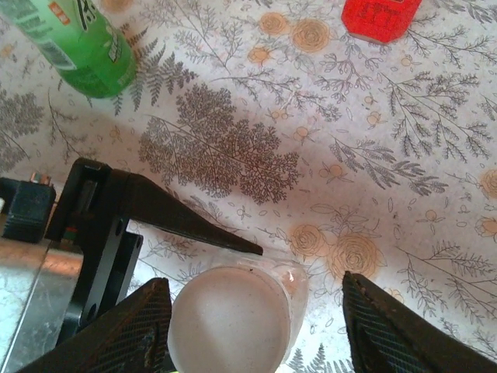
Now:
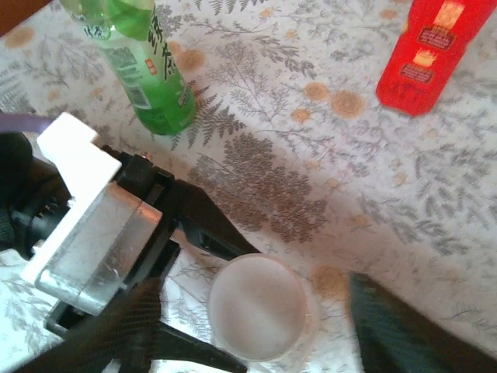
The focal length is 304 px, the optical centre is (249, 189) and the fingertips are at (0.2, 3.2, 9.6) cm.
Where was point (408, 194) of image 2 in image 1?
[384, 134]
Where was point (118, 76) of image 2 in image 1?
[21, 30]
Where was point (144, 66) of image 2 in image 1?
[49, 14]
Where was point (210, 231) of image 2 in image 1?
[165, 226]
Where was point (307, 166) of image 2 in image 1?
[272, 116]
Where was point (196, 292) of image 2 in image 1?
[172, 271]
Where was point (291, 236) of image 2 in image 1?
[264, 197]
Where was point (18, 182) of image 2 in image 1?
out of view
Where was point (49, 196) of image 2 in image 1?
out of view
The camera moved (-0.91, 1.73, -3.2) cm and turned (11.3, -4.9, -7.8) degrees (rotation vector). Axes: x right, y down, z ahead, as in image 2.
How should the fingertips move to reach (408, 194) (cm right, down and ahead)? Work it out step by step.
Same point in image 1: (384, 134)
Lens distortion: small
Corrected for the turn = (384, 134) rotated by (-11.3, 4.9, 7.8) degrees = (417, 215)
Disparity in y = 215 - 194 = 21 px
Pixels from centre = 215 - 189 = 26 px
Depth = (focal length × move down - pixels from centre × move ahead) / disparity = (304 × 1.73 - 26 × (-3.2)) / 21 = (525.92 - (-83.2)) / 21 = 609.12 / 21 = 29.0 cm
Right of the camera ≈ 15.4 cm
Down from the camera ≈ 0.5 cm
Offset = (right, down, depth) - fingertips = (15.4, 0.5, 29.0) - (0.2, 3.2, 9.6) = (15.2, -2.7, 19.4) cm
Is that point where the fingertips would close? no
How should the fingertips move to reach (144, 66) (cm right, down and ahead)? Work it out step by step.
Same point in image 1: (49, 14)
Lens distortion: small
Corrected for the turn = (49, 14) rotated by (-11.3, 4.9, 7.8) degrees = (118, 72)
Disparity in x = 118 - 144 = -26 px
Pixels from centre = 118 - 249 = -131 px
Depth = (focal length × move right - pixels from centre × move ahead) / disparity = (304 × (-0.91) - (-131) × (-3.2)) / (-26) = (-276.64 - 419.2) / (-26) = -695.84 / (-26) = 26.8 cm
Right of the camera ≈ -9.4 cm
Down from the camera ≈ -11.0 cm
Offset = (right, down, depth) - fingertips = (-9.4, -11.0, 26.8) - (0.2, 3.2, 9.6) = (-9.6, -14.2, 17.2) cm
Is that point where the fingertips would close? no
